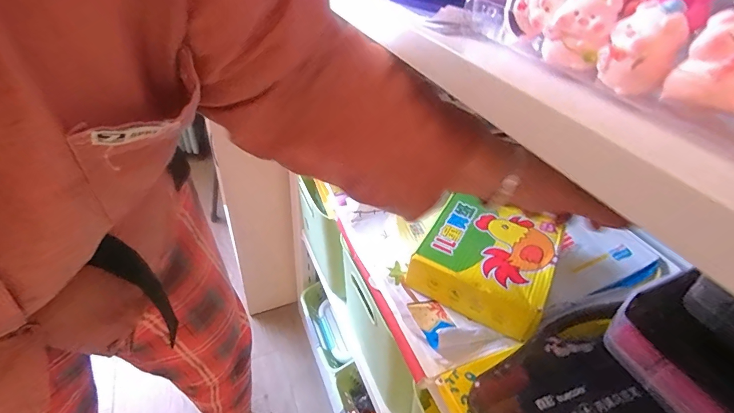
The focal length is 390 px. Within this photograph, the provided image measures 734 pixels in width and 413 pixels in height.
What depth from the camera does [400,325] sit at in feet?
1.261

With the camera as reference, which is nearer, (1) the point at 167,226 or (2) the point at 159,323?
(1) the point at 167,226

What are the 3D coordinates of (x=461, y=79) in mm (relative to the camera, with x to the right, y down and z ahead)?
(55, -75, 232)

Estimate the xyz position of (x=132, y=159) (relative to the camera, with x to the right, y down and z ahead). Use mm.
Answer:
(-130, -26, 209)

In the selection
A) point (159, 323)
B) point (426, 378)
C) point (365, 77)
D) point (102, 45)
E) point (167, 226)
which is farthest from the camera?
point (159, 323)

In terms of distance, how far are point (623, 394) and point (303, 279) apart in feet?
2.326

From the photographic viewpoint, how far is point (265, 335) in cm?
104.2

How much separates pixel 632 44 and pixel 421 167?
153 millimetres

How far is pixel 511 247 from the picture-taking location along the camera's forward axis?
1.374ft

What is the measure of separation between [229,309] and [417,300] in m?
0.309

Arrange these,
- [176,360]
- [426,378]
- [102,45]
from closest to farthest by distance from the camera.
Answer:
1. [102,45]
2. [426,378]
3. [176,360]

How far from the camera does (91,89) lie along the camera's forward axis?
16.9 cm

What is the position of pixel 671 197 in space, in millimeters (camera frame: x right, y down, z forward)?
(106, -3, 142)

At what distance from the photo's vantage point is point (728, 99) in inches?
6.02

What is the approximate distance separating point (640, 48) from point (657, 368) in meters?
0.248

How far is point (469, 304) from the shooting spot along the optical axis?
390 millimetres

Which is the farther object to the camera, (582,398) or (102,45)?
(582,398)

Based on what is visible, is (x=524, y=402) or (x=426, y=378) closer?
(x=524, y=402)

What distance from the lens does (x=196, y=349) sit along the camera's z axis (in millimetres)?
546

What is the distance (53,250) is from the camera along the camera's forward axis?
0.205 metres

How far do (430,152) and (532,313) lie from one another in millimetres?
179

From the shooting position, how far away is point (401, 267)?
45.2 cm

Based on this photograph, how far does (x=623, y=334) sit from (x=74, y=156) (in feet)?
1.271
